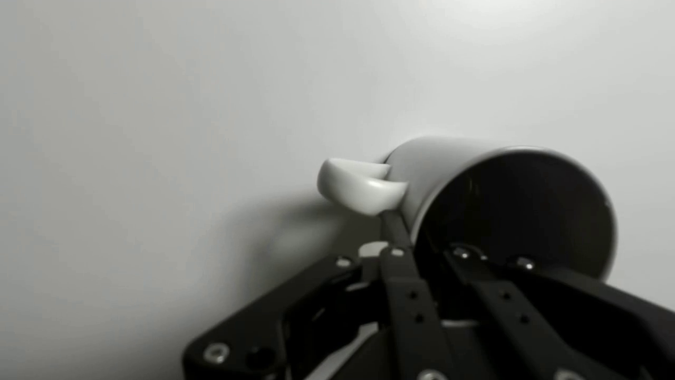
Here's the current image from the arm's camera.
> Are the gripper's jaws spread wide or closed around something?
Mostly closed, it seems
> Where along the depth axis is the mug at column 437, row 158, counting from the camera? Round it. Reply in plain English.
The distance between the lens and the mug at column 437, row 158 is 17 centimeters.
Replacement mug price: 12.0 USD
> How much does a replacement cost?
A replacement mug costs 12.0 USD.
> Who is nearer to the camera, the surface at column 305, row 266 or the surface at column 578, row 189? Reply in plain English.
Weighing the surface at column 305, row 266 against the surface at column 578, row 189 for camera distance, the nearer is the surface at column 578, row 189.
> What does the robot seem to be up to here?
It seems to be grasping or handling a mug lying on its side.
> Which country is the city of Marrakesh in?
Morocco
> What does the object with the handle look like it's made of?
Glazed ceramic, probably
